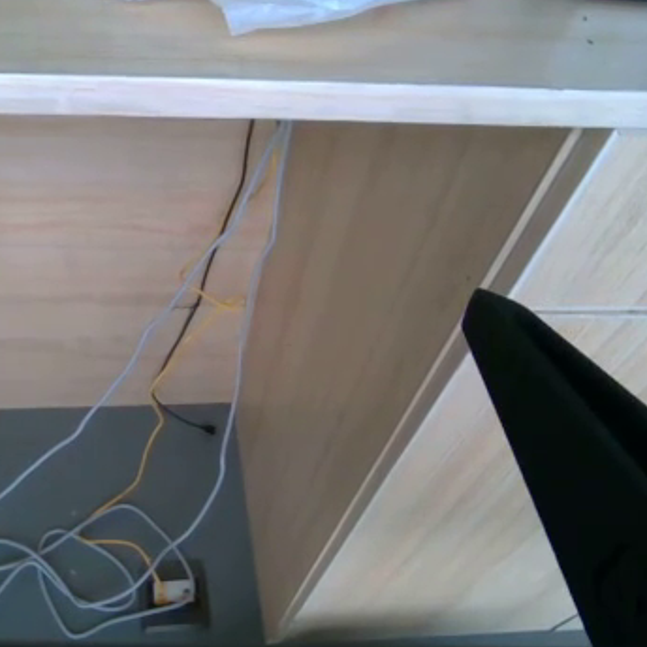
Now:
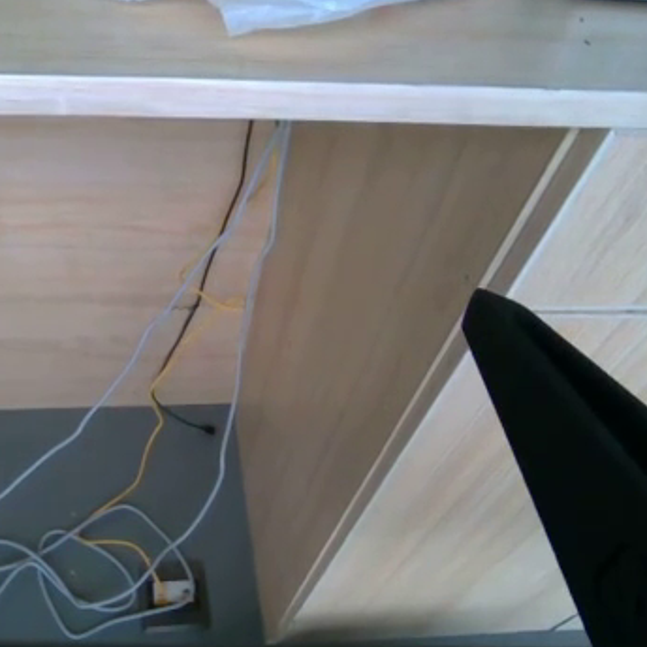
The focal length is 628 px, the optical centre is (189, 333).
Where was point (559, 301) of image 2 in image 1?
[561, 302]
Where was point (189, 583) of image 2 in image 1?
[189, 583]
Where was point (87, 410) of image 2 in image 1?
[87, 410]
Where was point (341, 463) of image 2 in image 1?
[341, 463]
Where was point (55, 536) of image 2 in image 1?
[55, 536]
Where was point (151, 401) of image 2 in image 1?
[151, 401]
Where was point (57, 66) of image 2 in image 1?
[58, 66]
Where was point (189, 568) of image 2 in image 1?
[189, 568]
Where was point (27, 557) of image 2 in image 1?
[27, 557]
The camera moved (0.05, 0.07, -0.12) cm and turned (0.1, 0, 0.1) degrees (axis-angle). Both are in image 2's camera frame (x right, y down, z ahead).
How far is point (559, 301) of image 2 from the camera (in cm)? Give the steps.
Same point in image 1: (561, 302)
Lens distortion: small
Without the rotation = (561, 302) rotated by (-0.1, 0, -0.1) degrees = (561, 302)
Shift in x = 561 - 559 = 2 px, too small to triangulate
Depth ~ 37.3 cm
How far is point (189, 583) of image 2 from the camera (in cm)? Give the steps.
Same point in image 1: (189, 583)
Lens distortion: small
Without the rotation = (189, 583) rotated by (-0.1, 0, -0.1) degrees = (189, 584)
Shift in y = 584 - 583 = 1 px, too small to triangulate
Depth ~ 104.6 cm
